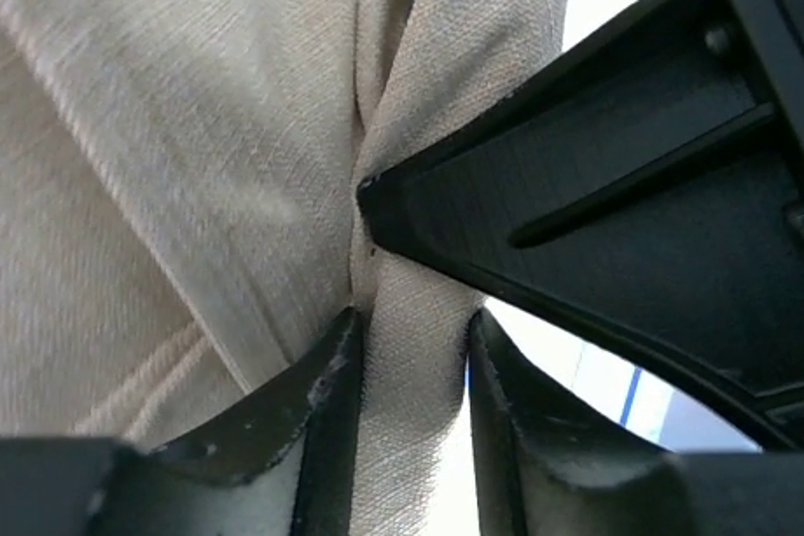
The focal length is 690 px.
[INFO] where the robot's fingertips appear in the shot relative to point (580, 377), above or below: above
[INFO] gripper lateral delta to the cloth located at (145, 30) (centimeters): left: 3.9
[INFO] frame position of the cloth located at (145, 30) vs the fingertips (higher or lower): higher
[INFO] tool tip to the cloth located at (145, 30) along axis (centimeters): 0.7
